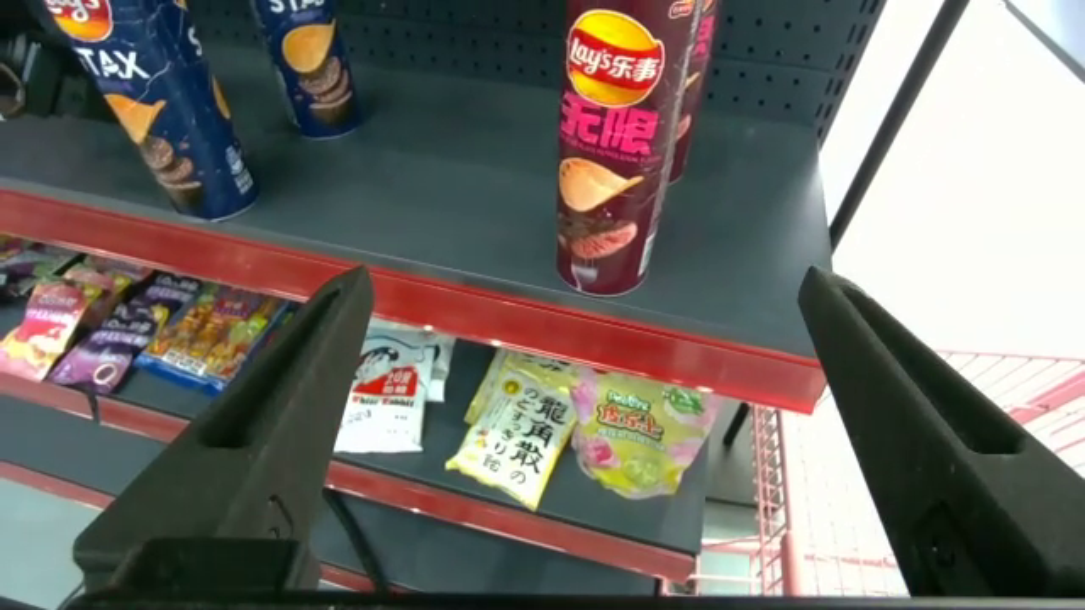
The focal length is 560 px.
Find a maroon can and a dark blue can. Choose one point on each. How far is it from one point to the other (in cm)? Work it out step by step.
Maroon can: pixel (631, 34), depth ≈ 24.9 cm
Dark blue can: pixel (138, 48), depth ≈ 34.0 cm
Difference in the image plane ≈ 28.7 cm
Depth difference = 34.0 - 24.9 = 9.1 cm
Distance = √(difference in the image plane² + depth difference²) = √(28.7² + 9.1²) = 30.1 cm
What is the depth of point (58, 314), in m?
0.880
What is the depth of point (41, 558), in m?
1.133
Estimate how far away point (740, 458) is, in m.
1.302
